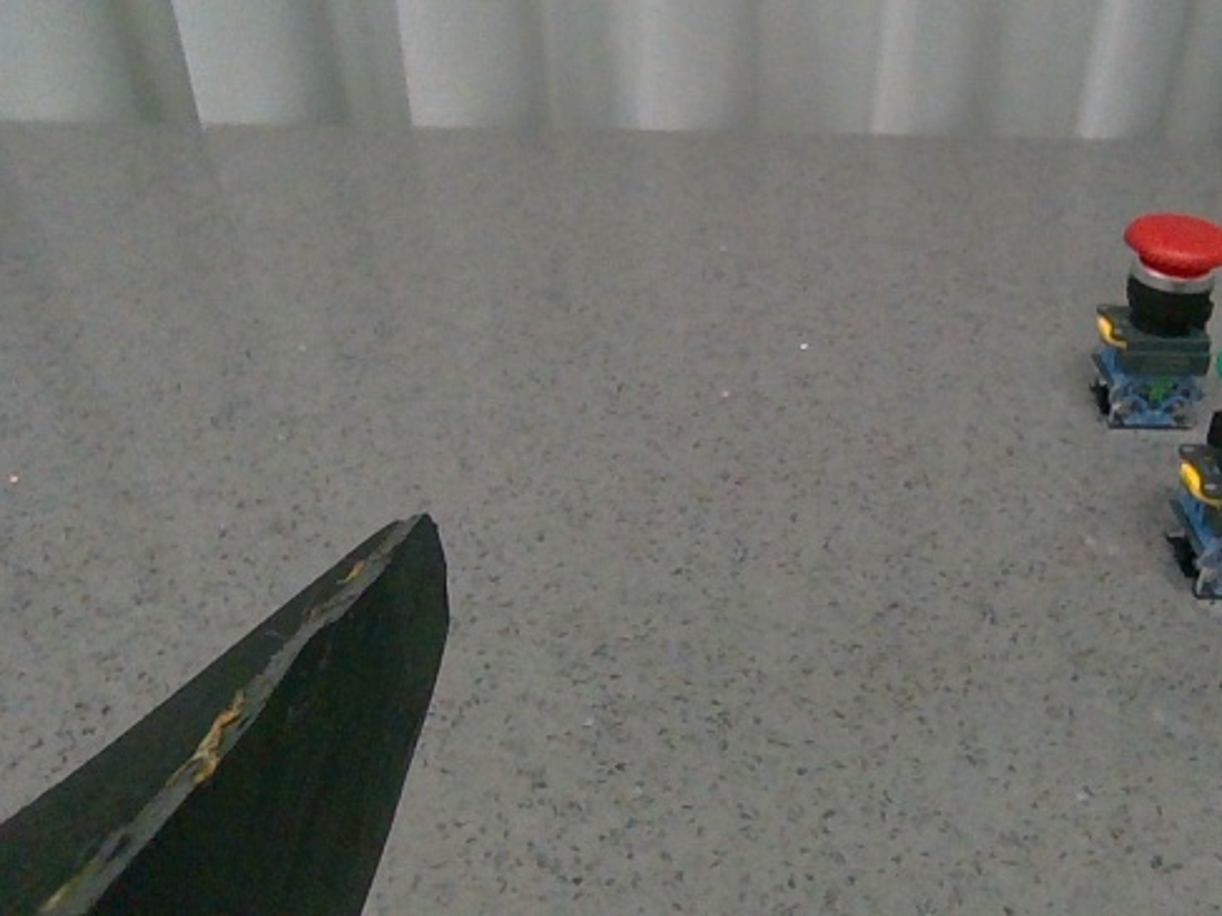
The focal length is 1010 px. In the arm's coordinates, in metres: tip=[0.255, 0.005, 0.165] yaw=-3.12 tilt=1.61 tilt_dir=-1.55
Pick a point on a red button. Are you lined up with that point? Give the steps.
Red button: at (1180, 244)
Going straight down, the gripper lands: below the picture
Offset right in the picture ≈ 0.143 m
Offset up in the picture ≈ 0.243 m
Picture right, in the arm's axes = (cos(yaw), sin(yaw)) = (cos(-3.12), sin(-3.12)) = (-1.000, -0.022)
Picture up, in the arm's axes = (-sin(yaw), cos(yaw)) = (0.022, -1.000)
Move = offset right × picture right + offset up × picture up = 0.143 × (-1.000, -0.022) + 0.243 × (0.022, -1.000) = (-0.138, -0.246) m
Target = tip + move = (0.255, 0.005) + (-0.138, -0.246) = (0.117, -0.241) m
Distance to move = √((-0.138)² + (-0.246)²) = 0.282 m
Lined up (within 0.02 m)? 0.282 ≥ 0.02, so no
